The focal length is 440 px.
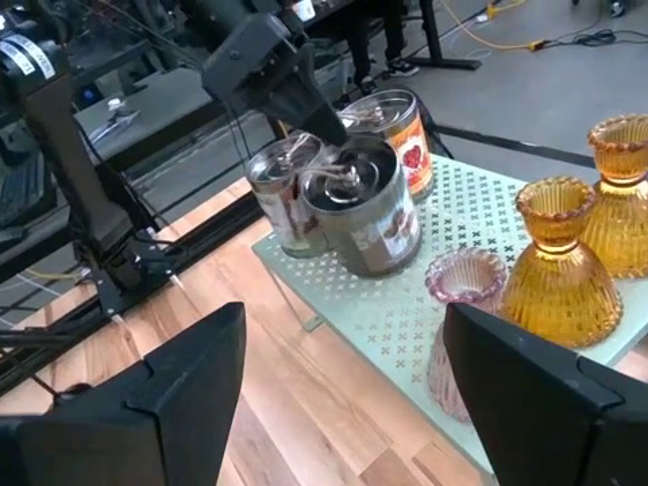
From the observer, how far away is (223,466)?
436 mm

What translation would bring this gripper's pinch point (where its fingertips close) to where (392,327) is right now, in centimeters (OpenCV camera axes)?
(4.2, 4.3, 21.3)

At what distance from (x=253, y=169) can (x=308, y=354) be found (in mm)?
231

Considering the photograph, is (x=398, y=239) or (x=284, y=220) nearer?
(x=398, y=239)

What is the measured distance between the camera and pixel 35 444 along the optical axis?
0.114 ft

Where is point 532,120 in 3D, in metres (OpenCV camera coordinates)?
(1.052, -0.617, 2.227)

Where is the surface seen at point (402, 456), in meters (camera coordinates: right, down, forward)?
(0.069, 0.188, 0.384)

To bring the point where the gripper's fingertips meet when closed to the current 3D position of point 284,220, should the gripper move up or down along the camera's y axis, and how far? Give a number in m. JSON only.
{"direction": "up", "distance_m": 0.038}

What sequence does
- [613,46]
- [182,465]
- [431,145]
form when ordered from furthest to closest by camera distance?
[613,46]
[431,145]
[182,465]

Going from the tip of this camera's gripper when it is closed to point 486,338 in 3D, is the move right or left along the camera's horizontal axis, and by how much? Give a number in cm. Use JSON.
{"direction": "right", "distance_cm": 2.4}

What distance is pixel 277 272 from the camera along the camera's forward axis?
423 millimetres

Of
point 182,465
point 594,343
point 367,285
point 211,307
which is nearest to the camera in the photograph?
point 182,465

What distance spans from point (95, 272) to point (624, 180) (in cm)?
79.7

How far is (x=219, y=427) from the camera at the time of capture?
84 mm

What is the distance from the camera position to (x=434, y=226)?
15.47 inches

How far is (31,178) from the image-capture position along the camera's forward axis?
1137 mm

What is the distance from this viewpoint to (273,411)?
466 millimetres

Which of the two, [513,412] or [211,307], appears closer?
[513,412]

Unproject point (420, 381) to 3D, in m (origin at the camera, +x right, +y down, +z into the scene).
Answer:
(0.062, 0.088, 0.281)

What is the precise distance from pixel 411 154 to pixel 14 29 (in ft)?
1.39

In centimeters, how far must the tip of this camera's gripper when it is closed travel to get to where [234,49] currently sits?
18.4

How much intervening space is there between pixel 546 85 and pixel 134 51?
115.10 inches

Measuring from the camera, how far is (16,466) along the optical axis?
3.4 cm

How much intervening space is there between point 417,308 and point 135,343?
1.546 feet

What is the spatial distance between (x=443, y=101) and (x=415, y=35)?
1.15m

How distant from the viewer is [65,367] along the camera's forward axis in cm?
64.4

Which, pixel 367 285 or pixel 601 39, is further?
pixel 601 39
